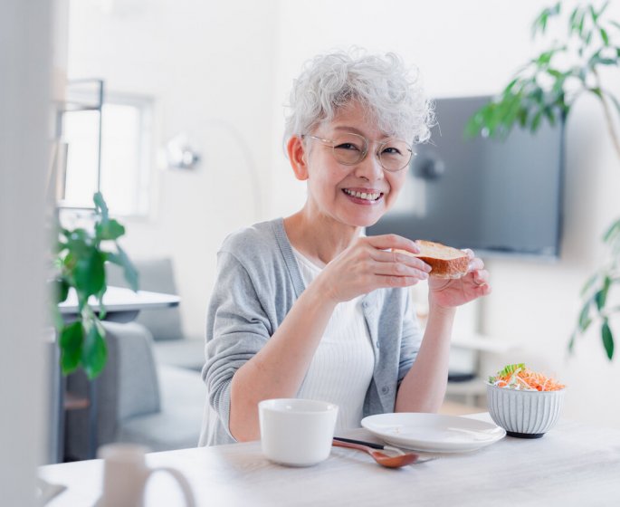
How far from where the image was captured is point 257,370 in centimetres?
136

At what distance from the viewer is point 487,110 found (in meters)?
3.43

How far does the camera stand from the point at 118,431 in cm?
329

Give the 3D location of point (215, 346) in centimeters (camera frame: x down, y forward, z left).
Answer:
(16, 146, 17)

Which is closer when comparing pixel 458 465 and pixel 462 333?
pixel 458 465

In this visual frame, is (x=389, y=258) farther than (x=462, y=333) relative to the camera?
No

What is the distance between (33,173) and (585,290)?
294cm

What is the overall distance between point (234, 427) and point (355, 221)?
1.53 feet

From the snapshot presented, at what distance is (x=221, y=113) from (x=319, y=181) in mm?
4115

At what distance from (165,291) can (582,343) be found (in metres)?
2.33

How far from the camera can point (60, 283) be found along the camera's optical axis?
0.79 m

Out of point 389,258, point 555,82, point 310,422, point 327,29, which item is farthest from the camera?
point 327,29

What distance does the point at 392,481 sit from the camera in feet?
3.40

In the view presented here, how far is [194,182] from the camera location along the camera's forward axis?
5.46 metres

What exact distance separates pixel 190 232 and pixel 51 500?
462 centimetres

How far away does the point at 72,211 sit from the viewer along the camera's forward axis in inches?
104

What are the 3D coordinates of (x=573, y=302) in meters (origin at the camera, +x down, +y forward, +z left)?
(0.23, 3.91, -1.25)

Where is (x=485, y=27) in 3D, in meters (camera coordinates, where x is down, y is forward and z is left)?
(-1.19, 4.34, -0.92)

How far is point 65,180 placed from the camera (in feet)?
5.13

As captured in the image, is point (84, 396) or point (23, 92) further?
point (84, 396)

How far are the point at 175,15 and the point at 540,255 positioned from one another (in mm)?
2858

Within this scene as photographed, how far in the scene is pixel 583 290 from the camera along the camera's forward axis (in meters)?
3.18

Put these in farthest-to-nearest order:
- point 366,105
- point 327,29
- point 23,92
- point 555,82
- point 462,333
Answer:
point 327,29 → point 462,333 → point 555,82 → point 366,105 → point 23,92
